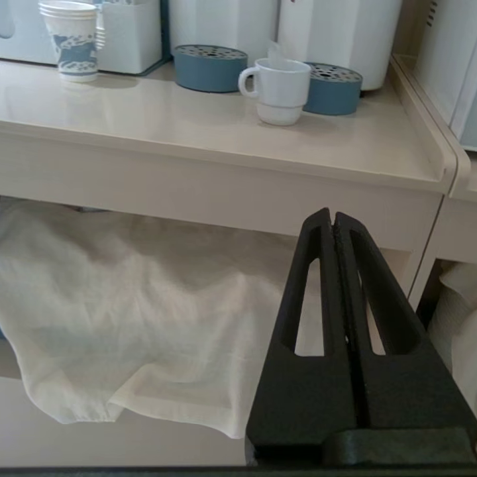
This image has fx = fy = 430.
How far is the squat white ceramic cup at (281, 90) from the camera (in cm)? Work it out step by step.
Actual span ~ 8.6 cm
Edge pixels: (248, 67), (304, 106)
Span in pixels = sqrt((304 - 248)**2 + (106 - 67)**2) = 68 px
Distance = focal length * actual span / span in pixels = 430 * 8.6 / 68 = 54.4 cm
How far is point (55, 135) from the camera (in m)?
0.492
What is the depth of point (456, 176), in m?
0.481
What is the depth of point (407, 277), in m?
0.576
